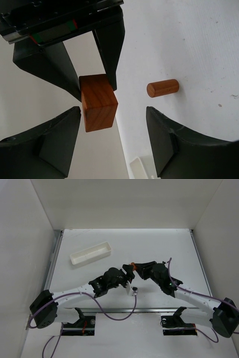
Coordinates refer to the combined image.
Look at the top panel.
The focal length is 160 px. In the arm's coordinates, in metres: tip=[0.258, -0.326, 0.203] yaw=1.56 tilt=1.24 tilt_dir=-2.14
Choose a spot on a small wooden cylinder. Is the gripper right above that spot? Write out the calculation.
Small wooden cylinder: at (162, 88)
Going straight down, the gripper lands at: (112, 110)
Gap right in the image ≈ -0.106 m (as if seen from straight overhead; perspective puts the point's pixel right of the landing spot)
Gap up in the image ≈ -0.032 m (as if seen from straight overhead; perspective puts the point's pixel above the landing spot)
Image right, in the arm's axes = (cos(yaw), sin(yaw)) = (cos(1.56), sin(1.56)) = (0.011, 1.000)
Image up, in the arm's axes = (-sin(yaw), cos(yaw)) = (-1.000, 0.011)
Move = gap right × image right + gap up × image up = -0.106 × (0.011, 1.000) + (-0.032) × (-1.000, 0.011) = (0.031, -0.106) m
New position = tip + move = (0.258, -0.326) + (0.031, -0.106) = (0.289, -0.432) m
Length of the move = √(0.031² + (-0.106)²) = 0.110 m
Lined up (within 0.02 m)? 0.110 ≥ 0.02, so no
